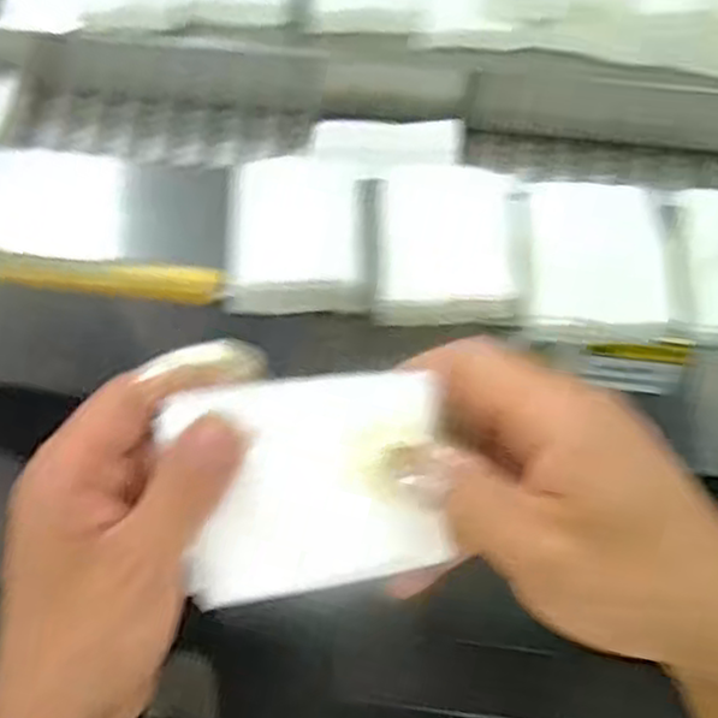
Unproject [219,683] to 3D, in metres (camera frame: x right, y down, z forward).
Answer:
(-0.212, 0.492, 1.218)

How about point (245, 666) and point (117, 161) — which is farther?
point (245, 666)

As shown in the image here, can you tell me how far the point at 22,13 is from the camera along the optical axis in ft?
2.077

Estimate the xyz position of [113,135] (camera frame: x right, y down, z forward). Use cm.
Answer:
(-18.8, -16.2, 67.5)

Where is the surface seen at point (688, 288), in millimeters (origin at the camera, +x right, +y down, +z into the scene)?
(177, -33, 511)

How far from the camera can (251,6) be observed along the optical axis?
0.635 meters

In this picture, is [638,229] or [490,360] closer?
[490,360]

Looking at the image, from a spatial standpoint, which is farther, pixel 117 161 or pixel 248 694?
pixel 248 694

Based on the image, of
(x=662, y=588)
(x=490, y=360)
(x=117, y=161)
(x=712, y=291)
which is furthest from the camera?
(x=117, y=161)

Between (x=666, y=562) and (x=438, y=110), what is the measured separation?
48.5cm

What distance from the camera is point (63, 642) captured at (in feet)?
0.890

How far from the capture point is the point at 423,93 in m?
0.689

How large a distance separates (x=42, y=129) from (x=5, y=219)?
0.080 meters

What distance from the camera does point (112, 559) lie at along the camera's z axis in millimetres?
281

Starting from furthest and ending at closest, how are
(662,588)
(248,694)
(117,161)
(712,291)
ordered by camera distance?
(248,694) > (117,161) > (712,291) > (662,588)

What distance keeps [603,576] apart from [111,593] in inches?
6.41

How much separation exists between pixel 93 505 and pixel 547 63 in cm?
50.6

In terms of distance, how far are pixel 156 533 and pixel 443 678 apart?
1.016m

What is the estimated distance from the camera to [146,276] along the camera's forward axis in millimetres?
517

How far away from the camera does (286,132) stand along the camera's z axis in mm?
681

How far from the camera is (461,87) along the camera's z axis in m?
0.688

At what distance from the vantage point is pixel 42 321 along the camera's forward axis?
3.287 ft

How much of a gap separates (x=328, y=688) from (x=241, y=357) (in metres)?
1.020
